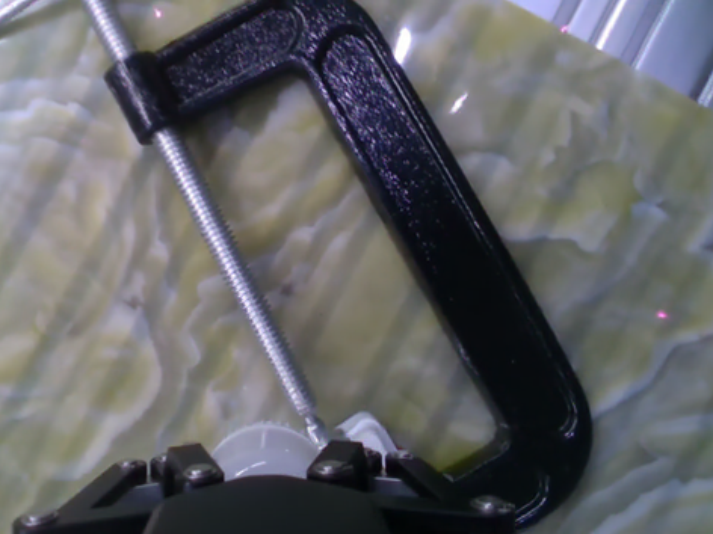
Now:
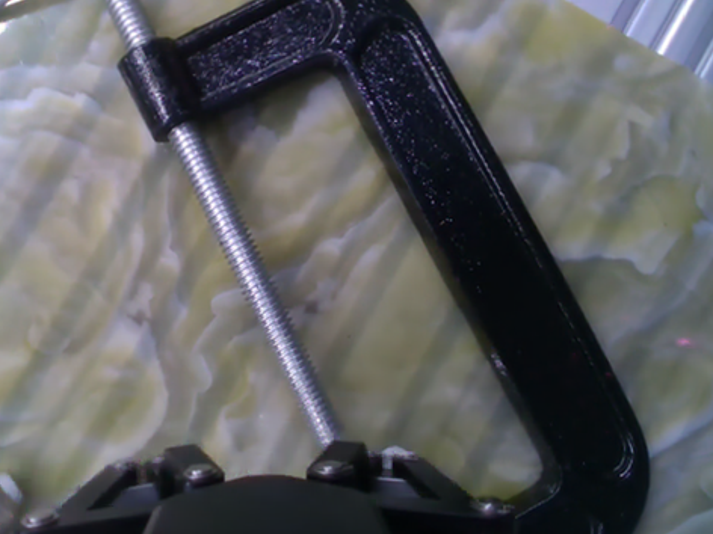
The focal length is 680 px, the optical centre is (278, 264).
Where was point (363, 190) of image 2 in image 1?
[330, 183]
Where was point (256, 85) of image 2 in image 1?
[228, 91]
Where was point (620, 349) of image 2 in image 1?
[565, 320]
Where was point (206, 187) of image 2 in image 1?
[187, 185]
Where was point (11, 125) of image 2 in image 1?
[13, 133]
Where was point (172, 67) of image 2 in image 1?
[153, 77]
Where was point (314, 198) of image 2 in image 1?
[286, 191]
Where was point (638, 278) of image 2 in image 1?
[581, 255]
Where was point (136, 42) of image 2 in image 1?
[119, 56]
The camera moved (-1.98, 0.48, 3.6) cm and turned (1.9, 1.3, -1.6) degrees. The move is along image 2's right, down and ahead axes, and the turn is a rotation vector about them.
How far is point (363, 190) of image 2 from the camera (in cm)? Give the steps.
In image 1: (330, 183)
Lens distortion: small
Corrected for the turn = (330, 183) rotated by (-1.9, -1.3, 1.6) degrees = (316, 207)
Disparity in x = 316 - 363 = -47 px
Pixels from centre = 316 - 278 = 38 px
Depth = (focal length · move right - pixels from centre · move ahead) / disparity = (680 · (-1.98) - 38 · 3.6) / (-47) = (-1346.4 - 136.8) / (-47) = -1483.2 / (-47) = 31.6 cm
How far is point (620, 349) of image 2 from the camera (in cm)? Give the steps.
In image 1: (565, 320)
Lens distortion: small
Corrected for the turn = (565, 320) rotated by (-1.9, -1.3, 1.6) degrees = (546, 350)
Disparity in x = 546 - 620 = -74 px
Pixels from centre = 546 - 278 = 268 px
Depth = (focal length · move right - pixels from centre · move ahead) / disparity = (680 · (-1.98) - 268 · 3.6) / (-74) = (-1346.4 - 964.8) / (-74) = -2311.2 / (-74) = 31.2 cm
